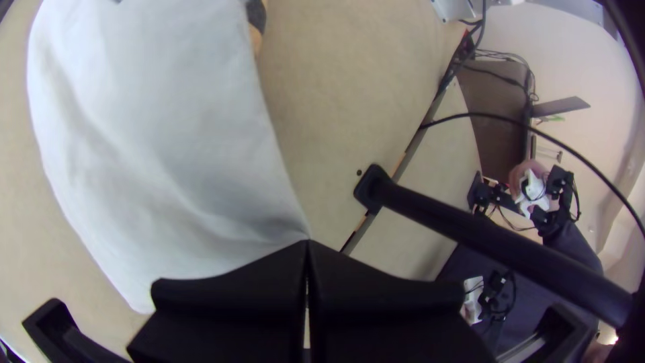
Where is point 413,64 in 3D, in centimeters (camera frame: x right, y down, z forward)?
(13.6, -15.3, 24.3)

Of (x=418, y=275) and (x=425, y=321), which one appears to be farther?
(x=418, y=275)

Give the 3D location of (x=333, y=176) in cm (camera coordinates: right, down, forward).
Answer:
(2.7, -0.9, 23.1)

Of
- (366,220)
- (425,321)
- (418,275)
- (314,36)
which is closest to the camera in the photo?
(425,321)

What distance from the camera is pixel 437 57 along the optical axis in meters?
0.262

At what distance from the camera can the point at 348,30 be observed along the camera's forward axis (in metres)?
0.190

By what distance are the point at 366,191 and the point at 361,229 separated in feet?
0.169

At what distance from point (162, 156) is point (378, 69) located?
0.223 meters

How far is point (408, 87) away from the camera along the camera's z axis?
24.8 cm

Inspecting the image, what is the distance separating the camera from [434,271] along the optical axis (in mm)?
458

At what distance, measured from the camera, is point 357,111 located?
0.730 feet

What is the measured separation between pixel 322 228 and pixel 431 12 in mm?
350

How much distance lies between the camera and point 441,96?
28.8cm

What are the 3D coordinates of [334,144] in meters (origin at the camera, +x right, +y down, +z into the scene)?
(0.028, -0.040, 0.221)

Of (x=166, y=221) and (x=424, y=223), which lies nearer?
(x=166, y=221)

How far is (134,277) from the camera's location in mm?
155

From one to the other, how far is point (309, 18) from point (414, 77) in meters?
0.157

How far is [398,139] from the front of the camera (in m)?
0.261

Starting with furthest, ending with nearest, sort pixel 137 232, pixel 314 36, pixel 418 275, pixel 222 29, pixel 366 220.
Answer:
pixel 418 275 → pixel 366 220 → pixel 314 36 → pixel 137 232 → pixel 222 29

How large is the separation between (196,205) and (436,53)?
0.358 m

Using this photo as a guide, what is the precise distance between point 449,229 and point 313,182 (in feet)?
0.440

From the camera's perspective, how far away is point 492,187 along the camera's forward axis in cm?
42.7

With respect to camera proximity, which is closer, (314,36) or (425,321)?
(425,321)
